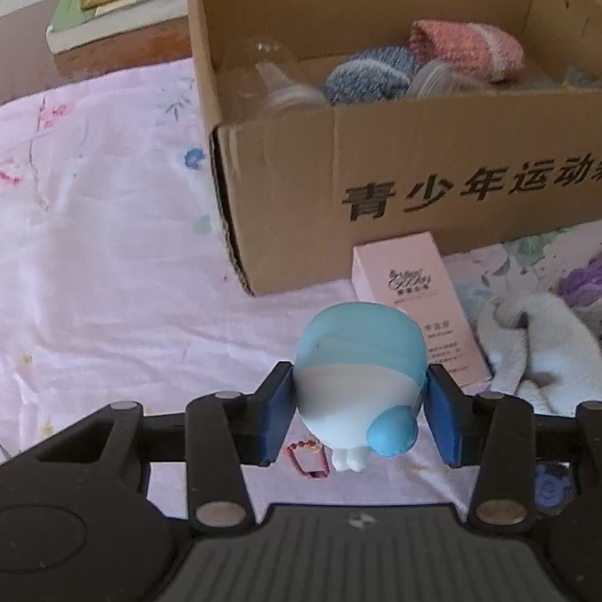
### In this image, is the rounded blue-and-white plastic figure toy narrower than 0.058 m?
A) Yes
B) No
A) Yes

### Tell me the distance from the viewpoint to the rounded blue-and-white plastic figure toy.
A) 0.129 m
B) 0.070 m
A) 0.129 m

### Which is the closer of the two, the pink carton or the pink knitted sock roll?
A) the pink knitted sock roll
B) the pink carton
B) the pink carton

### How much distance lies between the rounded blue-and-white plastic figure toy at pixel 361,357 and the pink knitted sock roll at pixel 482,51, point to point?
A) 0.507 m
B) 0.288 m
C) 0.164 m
B) 0.288 m

